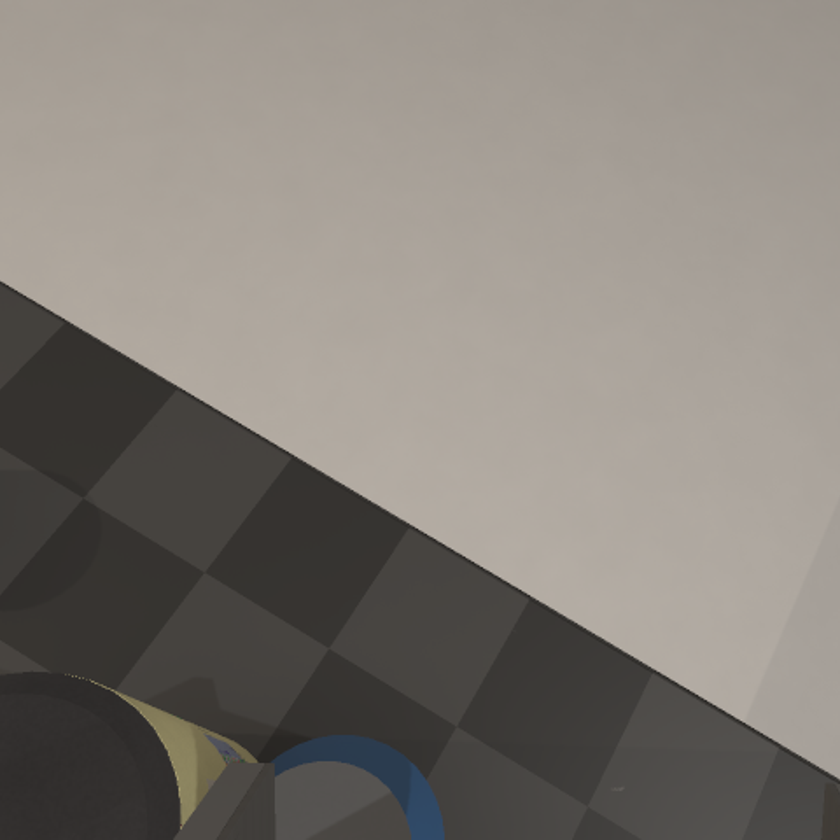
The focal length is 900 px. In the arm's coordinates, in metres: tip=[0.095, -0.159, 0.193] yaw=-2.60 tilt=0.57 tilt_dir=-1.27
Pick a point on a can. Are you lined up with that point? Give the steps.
Can: pixel (91, 762)
Going straight down, the gripper lands at: (458, 811)
Offset right in the image ≈ -0.067 m
Offset up in the image ≈ 0.005 m
Image right, in the arm's axes = (cos(yaw), sin(yaw)) = (cos(-2.60), sin(-2.60)) = (-0.857, -0.516)
Image up, in the arm's axes = (-sin(yaw), cos(yaw)) = (0.516, -0.857)
Move = offset right × image right + offset up × image up = -0.067 × (-0.857, -0.516) + 0.005 × (0.516, -0.857) = (0.060, 0.030) m
New position = tip + move = (0.095, -0.159) + (0.060, 0.030) = (0.155, -0.129) m
Distance to move = √(0.060² + 0.030²) = 0.067 m
Lined up (within 0.02 m)? 0.067 ≥ 0.02, so no
